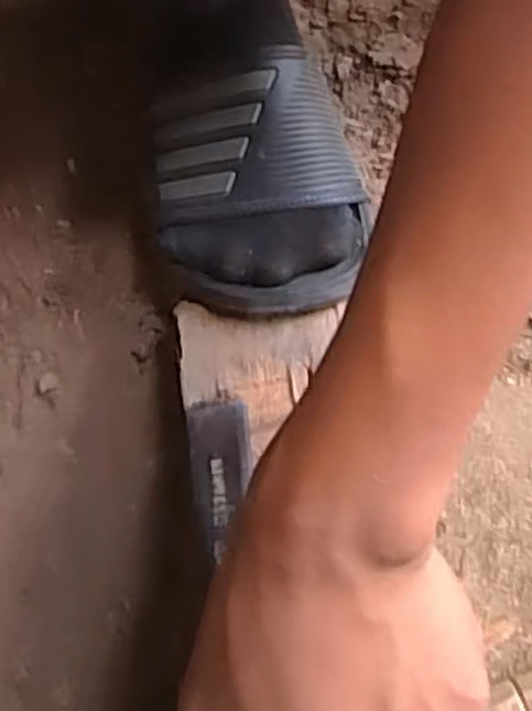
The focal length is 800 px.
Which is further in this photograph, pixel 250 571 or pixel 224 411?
pixel 224 411

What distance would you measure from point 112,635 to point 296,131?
0.822 feet

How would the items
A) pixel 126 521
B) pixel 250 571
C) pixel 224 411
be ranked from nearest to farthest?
pixel 250 571, pixel 224 411, pixel 126 521

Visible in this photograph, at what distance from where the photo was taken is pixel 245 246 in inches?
14.51

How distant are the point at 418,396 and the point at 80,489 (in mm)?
269

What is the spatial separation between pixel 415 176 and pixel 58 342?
291mm

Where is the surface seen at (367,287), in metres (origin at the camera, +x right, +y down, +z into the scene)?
(0.027, -0.019, 0.215)

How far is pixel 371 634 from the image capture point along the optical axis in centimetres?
23.6

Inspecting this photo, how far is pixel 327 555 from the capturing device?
22.9 centimetres

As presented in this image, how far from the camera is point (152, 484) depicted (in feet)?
1.425

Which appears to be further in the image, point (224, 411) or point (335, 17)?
point (335, 17)

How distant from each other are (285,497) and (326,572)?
0.023m

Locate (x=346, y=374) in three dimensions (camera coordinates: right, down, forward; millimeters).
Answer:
(22, 4, 217)

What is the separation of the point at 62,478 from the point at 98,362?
0.191 feet

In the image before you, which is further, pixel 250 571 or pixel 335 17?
pixel 335 17

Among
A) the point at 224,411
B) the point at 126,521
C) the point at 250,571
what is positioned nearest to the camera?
the point at 250,571

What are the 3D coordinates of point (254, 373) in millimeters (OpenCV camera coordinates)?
(-4, 6, 372)

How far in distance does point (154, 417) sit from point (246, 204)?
0.416 feet

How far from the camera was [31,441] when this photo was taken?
0.446 metres

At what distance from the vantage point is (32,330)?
451mm

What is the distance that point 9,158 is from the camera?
45.9 centimetres

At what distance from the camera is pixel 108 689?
423mm

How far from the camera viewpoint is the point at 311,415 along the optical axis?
0.740 feet
